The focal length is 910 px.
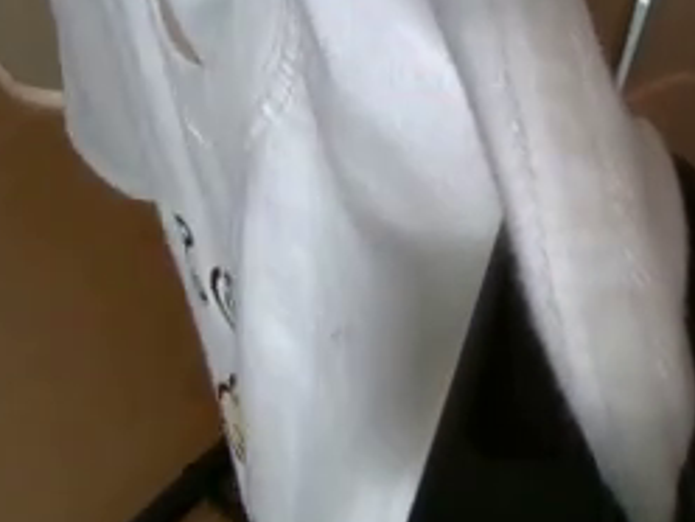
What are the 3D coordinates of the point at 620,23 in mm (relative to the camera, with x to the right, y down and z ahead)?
(219, -192, 696)

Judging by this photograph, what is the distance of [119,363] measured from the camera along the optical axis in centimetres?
145.5

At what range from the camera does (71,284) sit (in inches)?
60.49

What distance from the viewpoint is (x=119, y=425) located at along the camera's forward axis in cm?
140.3

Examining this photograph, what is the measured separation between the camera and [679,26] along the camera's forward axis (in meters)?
0.656

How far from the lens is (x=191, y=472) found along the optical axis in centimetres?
135.9

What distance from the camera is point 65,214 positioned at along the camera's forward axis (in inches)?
63.72

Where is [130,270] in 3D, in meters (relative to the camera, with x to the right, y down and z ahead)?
(-0.338, 0.013, 1.550)

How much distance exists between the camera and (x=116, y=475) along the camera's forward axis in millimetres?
1356

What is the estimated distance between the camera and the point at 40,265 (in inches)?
61.35

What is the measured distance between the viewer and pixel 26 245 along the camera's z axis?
5.188 feet
